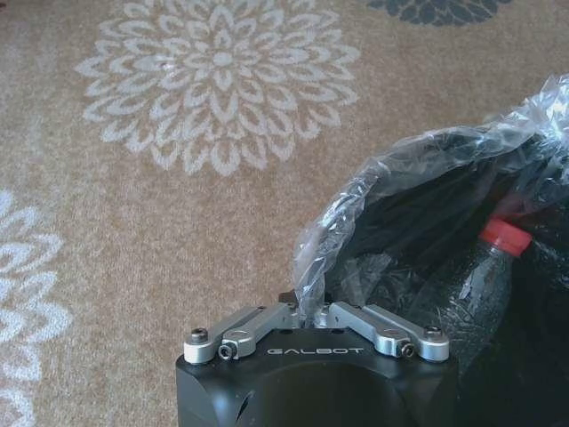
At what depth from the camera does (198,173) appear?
0.481 m

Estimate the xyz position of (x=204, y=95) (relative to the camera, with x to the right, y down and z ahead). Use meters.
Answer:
(-0.126, -0.189, 0.538)

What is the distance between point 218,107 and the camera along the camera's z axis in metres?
0.530

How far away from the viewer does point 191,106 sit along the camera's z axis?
52.9cm

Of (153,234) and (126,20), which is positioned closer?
(153,234)

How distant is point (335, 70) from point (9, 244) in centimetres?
52.4

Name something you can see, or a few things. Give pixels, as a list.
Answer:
- clear bottle (480, 289)

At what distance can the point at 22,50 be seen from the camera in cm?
56.1

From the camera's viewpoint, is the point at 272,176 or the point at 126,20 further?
the point at 126,20

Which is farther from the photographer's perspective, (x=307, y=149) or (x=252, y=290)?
(x=307, y=149)

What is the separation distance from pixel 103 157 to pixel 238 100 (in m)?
0.212

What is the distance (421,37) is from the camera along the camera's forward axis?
0.613m

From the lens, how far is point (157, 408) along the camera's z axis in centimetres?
36.4

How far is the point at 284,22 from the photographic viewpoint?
2.009 feet

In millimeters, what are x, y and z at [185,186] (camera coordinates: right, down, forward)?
(-136, -43, 473)

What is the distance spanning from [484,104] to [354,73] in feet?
0.705

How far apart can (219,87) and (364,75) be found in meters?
0.237

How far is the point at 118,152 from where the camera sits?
490 millimetres
